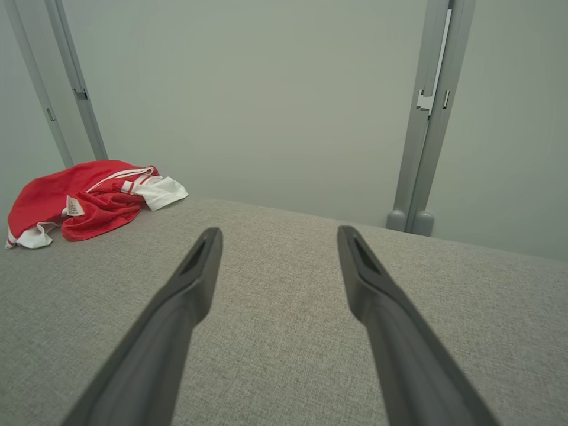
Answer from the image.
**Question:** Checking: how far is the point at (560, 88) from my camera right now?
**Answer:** 0.483m

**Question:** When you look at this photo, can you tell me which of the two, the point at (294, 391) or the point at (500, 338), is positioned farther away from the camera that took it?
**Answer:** the point at (500, 338)

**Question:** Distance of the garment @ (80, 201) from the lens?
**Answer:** 0.352m

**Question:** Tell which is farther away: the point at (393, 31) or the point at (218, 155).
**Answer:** the point at (218, 155)

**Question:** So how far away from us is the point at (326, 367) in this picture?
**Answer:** 0.189m

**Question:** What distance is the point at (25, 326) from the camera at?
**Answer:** 0.227m

